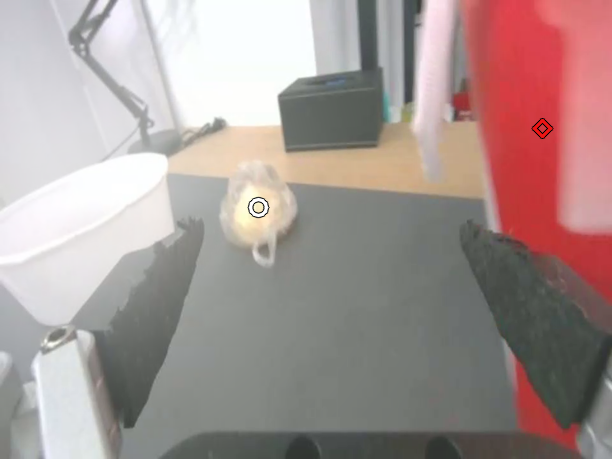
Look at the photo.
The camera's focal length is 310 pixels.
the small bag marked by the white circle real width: 0.105 metres
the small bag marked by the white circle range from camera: 0.421 metres
